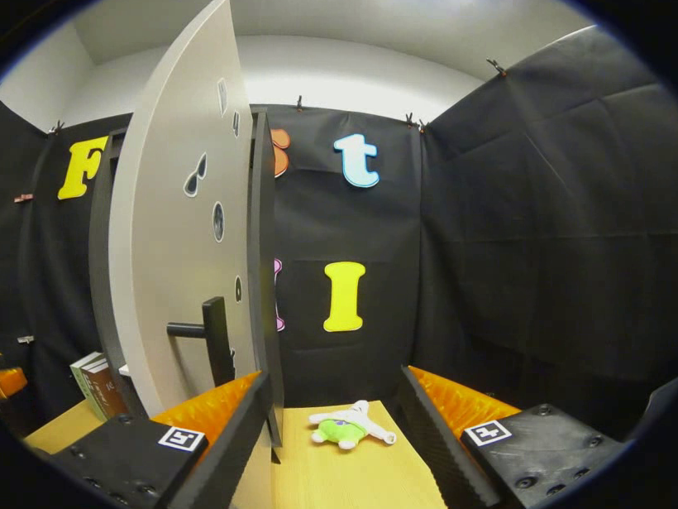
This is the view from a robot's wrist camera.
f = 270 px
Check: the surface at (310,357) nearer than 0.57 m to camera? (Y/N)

N.

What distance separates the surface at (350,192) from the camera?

Approximately 1.056 m.

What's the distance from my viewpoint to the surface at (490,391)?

Approximately 0.662 m.

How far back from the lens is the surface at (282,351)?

Approximately 0.956 m.

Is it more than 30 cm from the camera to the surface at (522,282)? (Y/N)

Y.

